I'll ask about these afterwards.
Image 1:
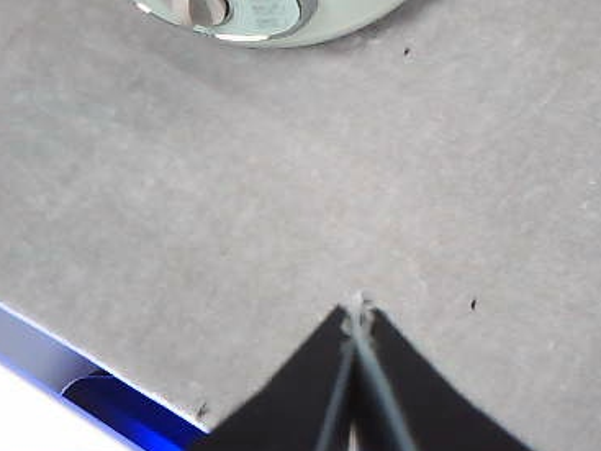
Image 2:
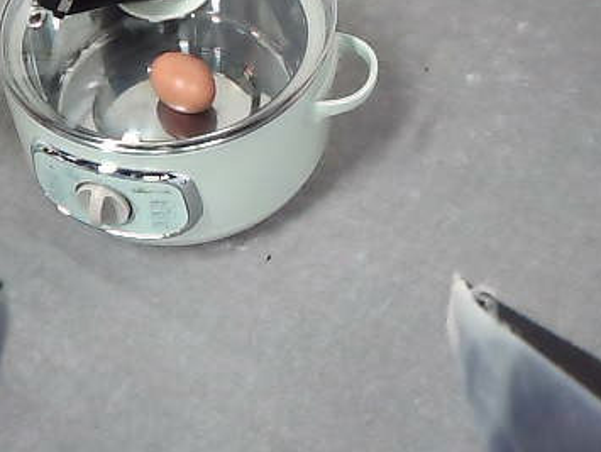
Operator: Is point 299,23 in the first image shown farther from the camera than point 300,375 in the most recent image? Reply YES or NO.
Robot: NO.
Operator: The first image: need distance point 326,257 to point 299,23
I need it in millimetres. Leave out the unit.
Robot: 135
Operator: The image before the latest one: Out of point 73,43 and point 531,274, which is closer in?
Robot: point 531,274
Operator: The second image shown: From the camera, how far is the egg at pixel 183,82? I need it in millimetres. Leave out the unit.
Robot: 549
